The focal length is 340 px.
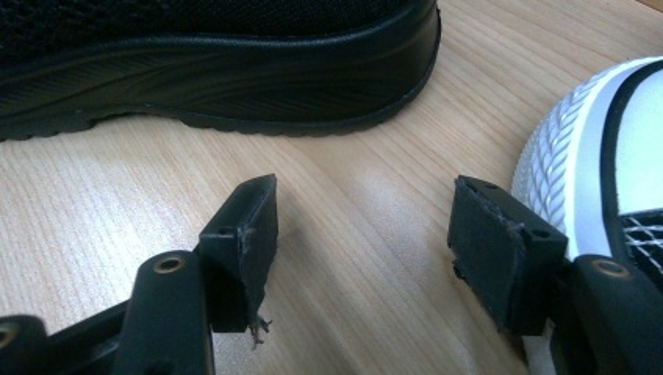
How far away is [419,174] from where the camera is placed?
12.2 centimetres

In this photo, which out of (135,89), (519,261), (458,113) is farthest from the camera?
(458,113)

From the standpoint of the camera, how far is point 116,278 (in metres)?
0.104

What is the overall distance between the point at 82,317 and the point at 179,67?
0.081 m

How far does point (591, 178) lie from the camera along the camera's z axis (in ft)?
0.255

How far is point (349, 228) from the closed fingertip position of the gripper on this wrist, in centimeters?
0.8

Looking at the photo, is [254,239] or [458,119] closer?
[254,239]

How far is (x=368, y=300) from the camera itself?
100 millimetres

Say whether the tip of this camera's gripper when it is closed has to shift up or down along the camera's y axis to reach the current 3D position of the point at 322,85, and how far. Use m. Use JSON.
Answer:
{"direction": "up", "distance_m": 0.041}

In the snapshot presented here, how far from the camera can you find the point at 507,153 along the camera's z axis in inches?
4.96

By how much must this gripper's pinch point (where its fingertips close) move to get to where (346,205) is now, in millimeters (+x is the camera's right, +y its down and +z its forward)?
(-4, 0, 3)

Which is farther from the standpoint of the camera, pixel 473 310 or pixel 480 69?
pixel 480 69

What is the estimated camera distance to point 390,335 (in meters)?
0.096

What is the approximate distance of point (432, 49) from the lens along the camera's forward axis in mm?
137

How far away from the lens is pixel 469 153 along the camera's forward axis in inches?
4.97

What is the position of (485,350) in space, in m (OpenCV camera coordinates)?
(0.043, 0.045, 0.093)

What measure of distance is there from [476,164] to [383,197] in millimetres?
37

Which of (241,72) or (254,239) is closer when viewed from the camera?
(254,239)

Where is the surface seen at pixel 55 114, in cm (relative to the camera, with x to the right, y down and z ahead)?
(-10.0, -2.6, 12.2)

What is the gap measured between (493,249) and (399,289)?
3.8 centimetres

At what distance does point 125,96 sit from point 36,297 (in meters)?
0.069

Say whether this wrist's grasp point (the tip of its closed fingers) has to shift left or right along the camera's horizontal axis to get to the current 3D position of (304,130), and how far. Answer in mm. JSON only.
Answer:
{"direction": "left", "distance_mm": 19}

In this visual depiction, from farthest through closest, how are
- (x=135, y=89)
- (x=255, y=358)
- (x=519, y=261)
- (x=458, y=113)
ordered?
1. (x=458, y=113)
2. (x=135, y=89)
3. (x=255, y=358)
4. (x=519, y=261)

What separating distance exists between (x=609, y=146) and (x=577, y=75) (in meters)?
0.088

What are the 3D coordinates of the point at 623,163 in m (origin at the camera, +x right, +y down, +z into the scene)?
(0.067, -0.005, 0.077)

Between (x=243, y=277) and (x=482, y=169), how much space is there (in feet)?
0.311

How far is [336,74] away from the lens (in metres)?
0.110
